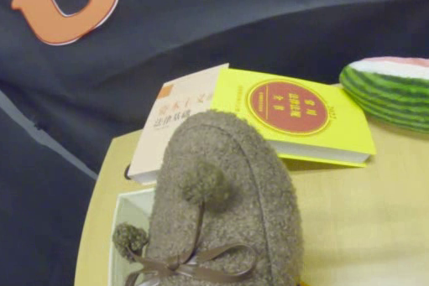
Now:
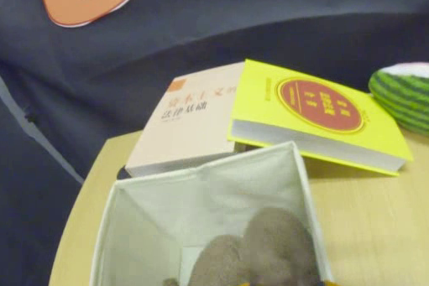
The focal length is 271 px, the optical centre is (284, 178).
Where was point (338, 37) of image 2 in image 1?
[313, 30]
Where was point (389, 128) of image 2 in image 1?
[356, 122]
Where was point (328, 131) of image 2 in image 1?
[291, 135]
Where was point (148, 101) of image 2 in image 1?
[145, 102]
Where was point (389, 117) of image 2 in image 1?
[358, 110]
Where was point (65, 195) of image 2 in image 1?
[82, 191]
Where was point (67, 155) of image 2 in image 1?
[79, 155]
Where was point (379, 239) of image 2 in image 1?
[341, 227]
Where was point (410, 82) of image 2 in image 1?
[372, 80]
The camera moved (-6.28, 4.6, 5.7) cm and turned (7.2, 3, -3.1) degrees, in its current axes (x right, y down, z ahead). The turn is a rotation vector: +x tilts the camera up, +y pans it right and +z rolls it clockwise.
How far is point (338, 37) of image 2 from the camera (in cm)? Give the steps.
Same point in image 1: (313, 30)
Lens distortion: too large to triangulate
Depth ≈ 50.9 cm
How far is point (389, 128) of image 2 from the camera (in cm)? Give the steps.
Same point in image 1: (356, 122)
Lens distortion: too large to triangulate
Depth ≈ 39.3 cm
